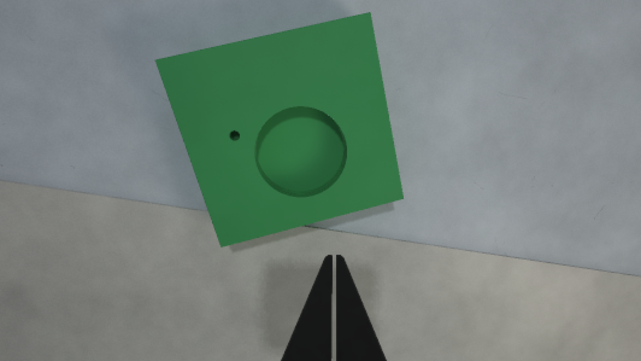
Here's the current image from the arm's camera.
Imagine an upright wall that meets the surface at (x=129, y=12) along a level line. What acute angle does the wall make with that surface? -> 90 degrees
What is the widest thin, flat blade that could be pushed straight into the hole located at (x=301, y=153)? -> 0.05 m
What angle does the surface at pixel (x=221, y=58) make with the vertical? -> 90 degrees
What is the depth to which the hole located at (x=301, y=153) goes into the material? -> 0.01 m
